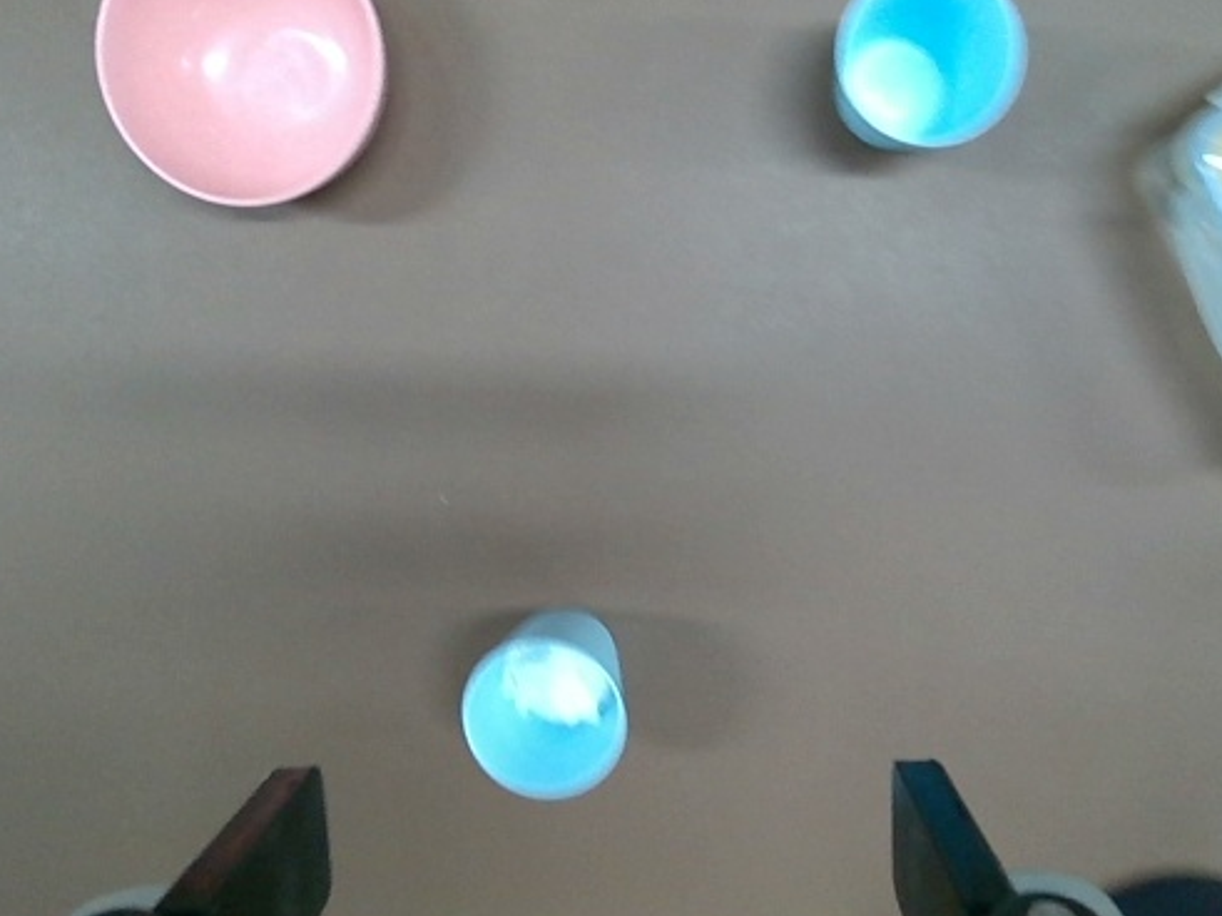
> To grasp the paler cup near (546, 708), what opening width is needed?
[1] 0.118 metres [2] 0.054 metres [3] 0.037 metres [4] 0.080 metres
4
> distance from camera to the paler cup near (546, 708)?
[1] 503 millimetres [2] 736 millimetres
1
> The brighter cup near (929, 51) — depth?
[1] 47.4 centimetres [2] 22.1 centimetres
1
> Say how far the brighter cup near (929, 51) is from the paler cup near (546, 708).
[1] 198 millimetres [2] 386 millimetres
2
